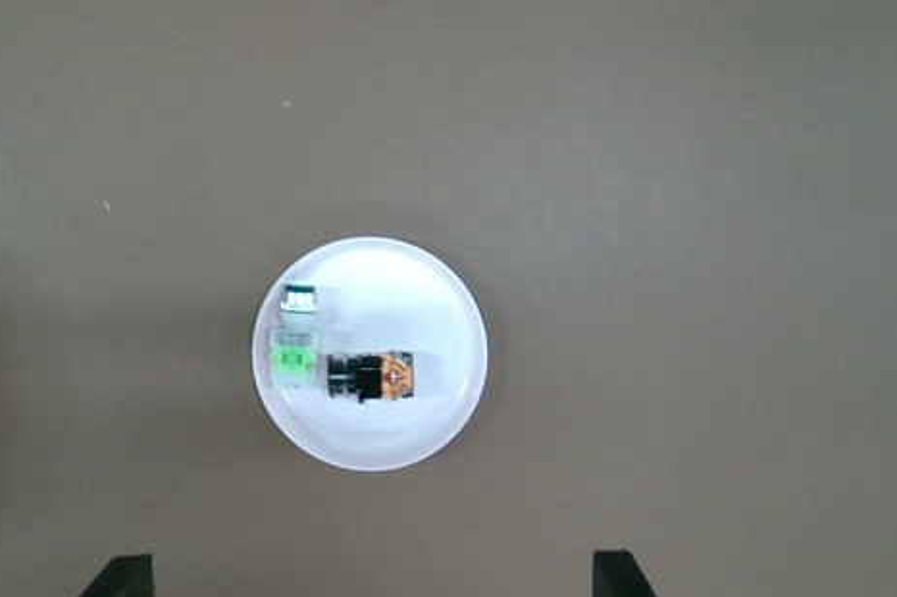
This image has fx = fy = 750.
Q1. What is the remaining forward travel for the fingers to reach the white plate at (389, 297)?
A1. 43.7 cm

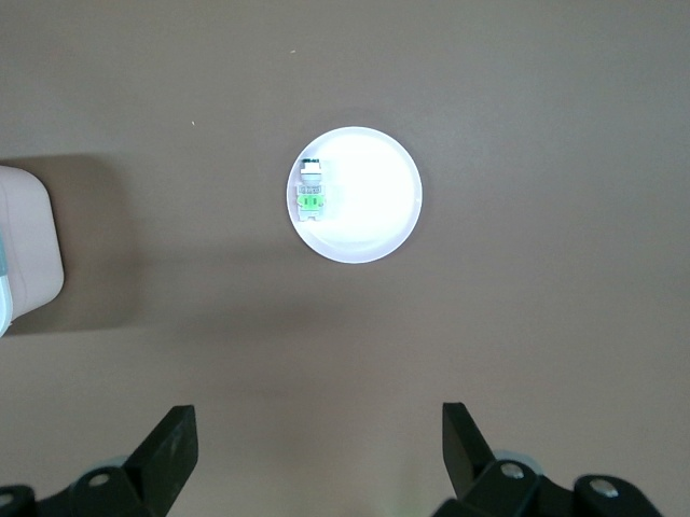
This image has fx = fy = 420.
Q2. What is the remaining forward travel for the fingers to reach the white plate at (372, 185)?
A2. 43.0 cm

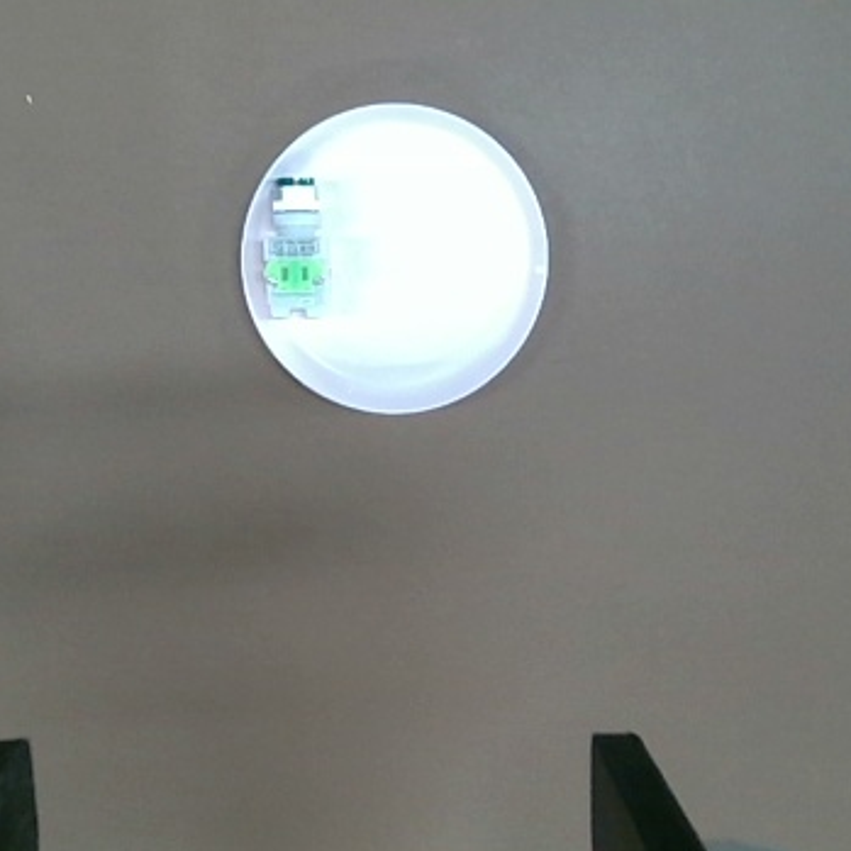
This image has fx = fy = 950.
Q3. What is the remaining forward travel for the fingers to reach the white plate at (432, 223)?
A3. 42.8 cm

